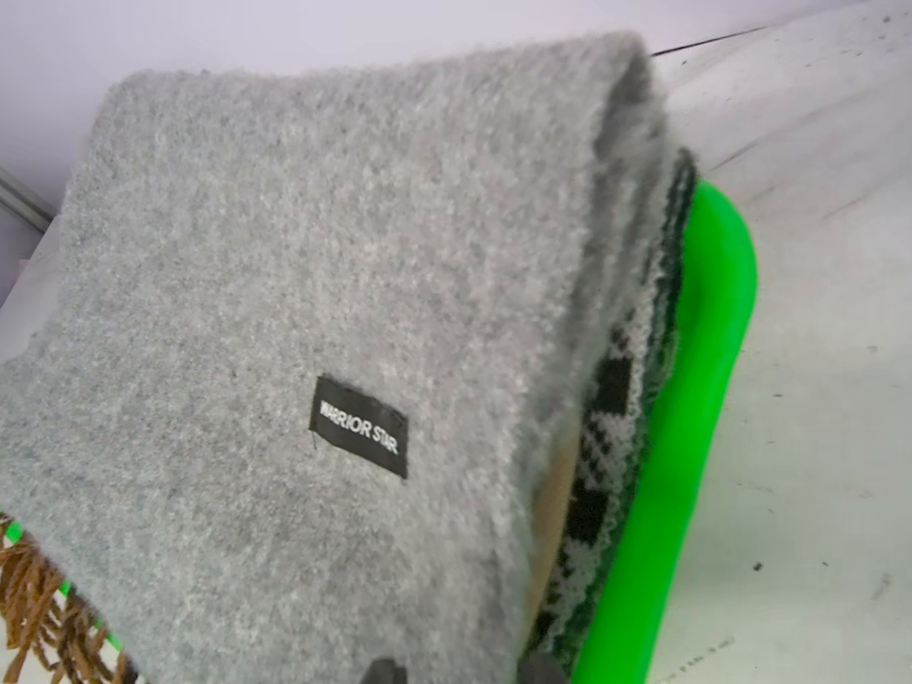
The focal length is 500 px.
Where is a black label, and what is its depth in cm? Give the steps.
Location: (349, 420)
Opposite edges: (350, 451), (376, 399)
Apparent size = √((376 − 350)² + (451 − 399)²) = 58 px
Actual size ≈ 1.7 cm
Depth = focal length × actual size ÷ apparent size = 500 × 1.7 ÷ 58 = 14.7 cm
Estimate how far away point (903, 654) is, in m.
0.194
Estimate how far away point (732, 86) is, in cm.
34.9
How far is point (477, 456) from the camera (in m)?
0.124
